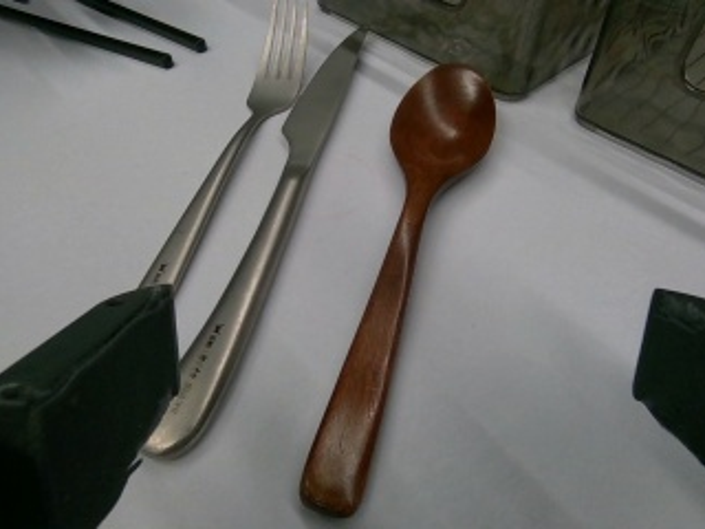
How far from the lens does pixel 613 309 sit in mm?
148

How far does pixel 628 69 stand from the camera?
180 mm

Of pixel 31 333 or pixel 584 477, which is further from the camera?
pixel 31 333

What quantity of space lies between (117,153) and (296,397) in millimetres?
144

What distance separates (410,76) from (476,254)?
115mm

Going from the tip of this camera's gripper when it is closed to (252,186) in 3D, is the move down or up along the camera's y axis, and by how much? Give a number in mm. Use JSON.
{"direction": "up", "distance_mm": 38}

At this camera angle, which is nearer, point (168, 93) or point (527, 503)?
point (527, 503)

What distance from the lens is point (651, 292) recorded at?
0.498ft

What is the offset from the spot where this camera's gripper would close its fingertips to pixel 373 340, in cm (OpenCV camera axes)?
(-0.4, 1.6, 2.7)

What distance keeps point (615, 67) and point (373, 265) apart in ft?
0.41

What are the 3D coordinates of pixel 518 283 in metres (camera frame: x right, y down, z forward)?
(0.054, 0.006, 0.156)

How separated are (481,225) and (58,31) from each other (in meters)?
0.28

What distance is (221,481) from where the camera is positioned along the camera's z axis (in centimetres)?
12.2

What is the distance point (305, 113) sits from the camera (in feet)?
0.71

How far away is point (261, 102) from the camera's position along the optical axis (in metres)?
0.23

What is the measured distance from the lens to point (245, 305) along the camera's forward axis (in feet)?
0.50

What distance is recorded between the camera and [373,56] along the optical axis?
249mm

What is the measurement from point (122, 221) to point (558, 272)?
16.0cm

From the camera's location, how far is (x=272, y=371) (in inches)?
5.55

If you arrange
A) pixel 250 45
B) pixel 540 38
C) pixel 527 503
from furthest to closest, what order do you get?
pixel 250 45, pixel 540 38, pixel 527 503

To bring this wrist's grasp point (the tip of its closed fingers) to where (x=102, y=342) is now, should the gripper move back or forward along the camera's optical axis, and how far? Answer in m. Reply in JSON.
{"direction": "back", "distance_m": 0.049}

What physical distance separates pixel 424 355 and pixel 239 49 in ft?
0.68

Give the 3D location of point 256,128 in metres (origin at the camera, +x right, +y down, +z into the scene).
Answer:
(-0.043, -0.061, 0.215)

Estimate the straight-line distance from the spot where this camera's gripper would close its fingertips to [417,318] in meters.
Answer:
0.04

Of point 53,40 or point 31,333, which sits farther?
point 53,40

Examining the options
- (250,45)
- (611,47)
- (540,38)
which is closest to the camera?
(611,47)

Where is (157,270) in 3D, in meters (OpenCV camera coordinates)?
(-0.067, 0.002, 0.165)
